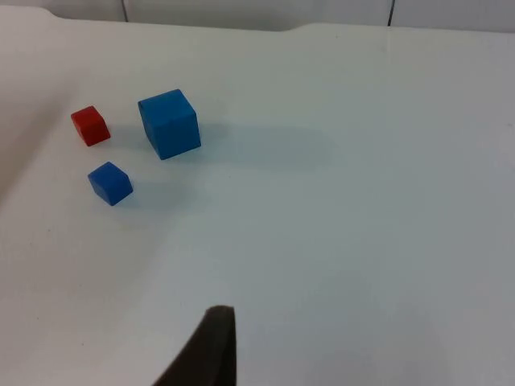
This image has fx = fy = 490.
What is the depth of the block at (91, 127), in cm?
54.4
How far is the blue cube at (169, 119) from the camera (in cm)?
53.0
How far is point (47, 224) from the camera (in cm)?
49.2
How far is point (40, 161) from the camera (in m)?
0.552
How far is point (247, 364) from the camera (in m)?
0.395
